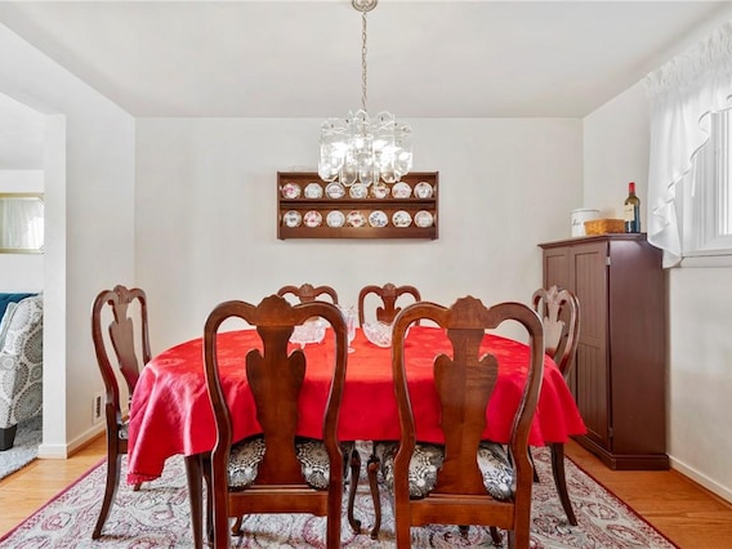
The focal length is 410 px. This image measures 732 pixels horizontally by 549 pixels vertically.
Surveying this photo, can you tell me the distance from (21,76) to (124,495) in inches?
94.4

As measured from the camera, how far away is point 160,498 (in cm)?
206

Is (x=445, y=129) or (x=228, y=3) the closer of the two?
(x=228, y=3)

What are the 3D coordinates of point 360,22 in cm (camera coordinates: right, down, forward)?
(-3, -127, 206)

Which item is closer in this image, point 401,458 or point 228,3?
point 401,458

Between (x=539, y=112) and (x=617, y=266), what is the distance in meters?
1.46

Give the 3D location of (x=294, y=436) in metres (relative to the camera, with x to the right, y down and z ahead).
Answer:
(-0.24, 0.53, 1.33)

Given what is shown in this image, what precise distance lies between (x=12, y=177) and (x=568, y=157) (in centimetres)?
618

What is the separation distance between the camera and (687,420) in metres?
2.44

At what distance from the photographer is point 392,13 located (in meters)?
1.99

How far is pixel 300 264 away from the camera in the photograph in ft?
11.1

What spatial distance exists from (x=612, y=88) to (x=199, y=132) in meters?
3.13

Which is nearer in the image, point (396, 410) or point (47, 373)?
point (396, 410)

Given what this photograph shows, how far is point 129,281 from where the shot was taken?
3262 mm

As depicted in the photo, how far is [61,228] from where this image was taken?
2536 mm

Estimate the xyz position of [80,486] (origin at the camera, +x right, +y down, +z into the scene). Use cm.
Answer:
(-155, 115, 215)

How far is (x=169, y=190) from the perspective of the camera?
10.9 ft

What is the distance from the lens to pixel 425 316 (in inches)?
48.0

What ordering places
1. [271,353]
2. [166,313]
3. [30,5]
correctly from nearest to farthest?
[271,353] < [30,5] < [166,313]

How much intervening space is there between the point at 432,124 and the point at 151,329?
2.90 m

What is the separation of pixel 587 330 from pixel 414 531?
5.72ft

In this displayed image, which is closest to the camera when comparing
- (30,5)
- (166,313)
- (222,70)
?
(30,5)

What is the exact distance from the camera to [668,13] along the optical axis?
2065mm
